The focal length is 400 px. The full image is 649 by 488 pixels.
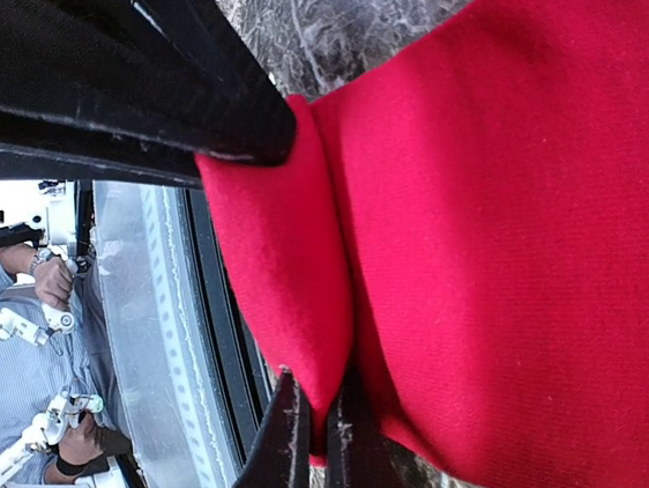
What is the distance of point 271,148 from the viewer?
7.8cm

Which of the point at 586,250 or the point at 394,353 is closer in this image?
the point at 586,250

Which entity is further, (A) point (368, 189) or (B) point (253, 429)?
(B) point (253, 429)

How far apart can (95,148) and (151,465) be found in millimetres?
450

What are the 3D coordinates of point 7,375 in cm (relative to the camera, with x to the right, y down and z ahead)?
(-74.3, 30.9, 68.8)

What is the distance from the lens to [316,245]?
0.255 feet

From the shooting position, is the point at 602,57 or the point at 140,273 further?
the point at 140,273

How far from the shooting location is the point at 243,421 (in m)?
0.150

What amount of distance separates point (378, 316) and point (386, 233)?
0.054ft

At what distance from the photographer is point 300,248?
76mm

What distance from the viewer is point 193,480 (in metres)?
0.226

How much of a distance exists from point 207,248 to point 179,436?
153mm

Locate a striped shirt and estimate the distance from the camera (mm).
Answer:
(14, 371), 699 mm

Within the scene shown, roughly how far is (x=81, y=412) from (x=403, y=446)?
3.085 feet

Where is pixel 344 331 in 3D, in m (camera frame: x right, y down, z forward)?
(0.004, 0.017, 0.076)

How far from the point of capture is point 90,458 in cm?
70.3

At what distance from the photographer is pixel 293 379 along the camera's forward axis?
0.070m

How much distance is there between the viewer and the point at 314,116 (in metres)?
0.089
